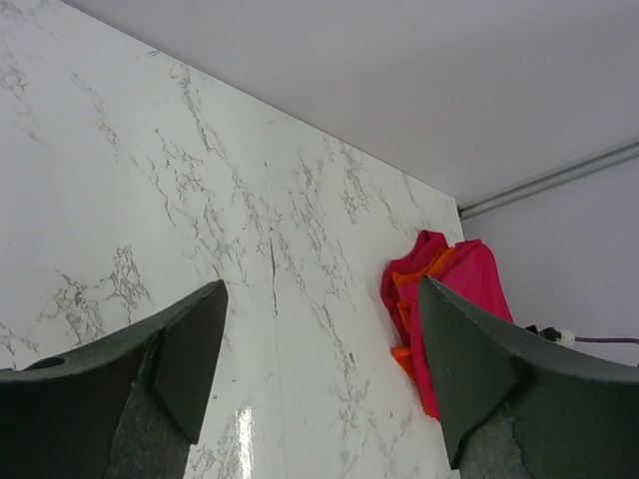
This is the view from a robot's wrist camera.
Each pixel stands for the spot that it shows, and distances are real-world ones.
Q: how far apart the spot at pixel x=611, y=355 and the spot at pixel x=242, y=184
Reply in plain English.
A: Straight-line distance, the spot at pixel x=611, y=355 to the spot at pixel x=242, y=184: 68.4 cm.
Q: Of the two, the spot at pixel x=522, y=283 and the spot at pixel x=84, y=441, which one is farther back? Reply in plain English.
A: Of the spot at pixel x=522, y=283 and the spot at pixel x=84, y=441, the more distant from the viewpoint is the spot at pixel x=522, y=283.
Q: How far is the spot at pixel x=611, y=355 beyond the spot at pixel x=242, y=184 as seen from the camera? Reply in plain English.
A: The spot at pixel x=611, y=355 sits deeper in the scene than the spot at pixel x=242, y=184, by 23.8 cm.
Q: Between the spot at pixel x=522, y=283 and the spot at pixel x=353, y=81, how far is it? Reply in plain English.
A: Measured point to point, the spot at pixel x=353, y=81 and the spot at pixel x=522, y=283 are 55.6 cm apart.
